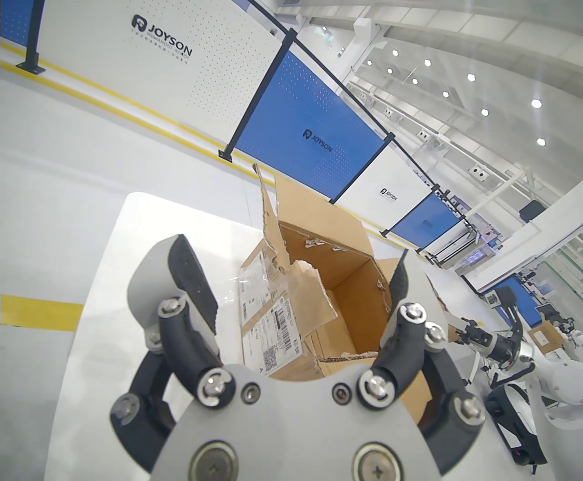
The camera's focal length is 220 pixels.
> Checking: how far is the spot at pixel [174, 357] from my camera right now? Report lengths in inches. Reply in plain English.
The camera sees the spot at pixel [174, 357] at a depth of 3.1 in.
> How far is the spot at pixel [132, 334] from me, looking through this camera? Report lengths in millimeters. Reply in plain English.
In this image, the depth of the spot at pixel [132, 334] is roughly 277 mm.
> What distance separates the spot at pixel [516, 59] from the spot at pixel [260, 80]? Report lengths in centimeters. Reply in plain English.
The actual distance between the spot at pixel [516, 59] and the spot at pixel [260, 80] is close to 745.6 cm.
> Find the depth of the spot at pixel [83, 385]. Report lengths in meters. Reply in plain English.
Looking through the camera, the spot at pixel [83, 385] is about 0.216 m away.
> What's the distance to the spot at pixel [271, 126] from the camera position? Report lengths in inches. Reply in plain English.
Seen from the camera, the spot at pixel [271, 126] lies at a depth of 79.9 in.
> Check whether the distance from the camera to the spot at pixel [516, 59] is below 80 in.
No.
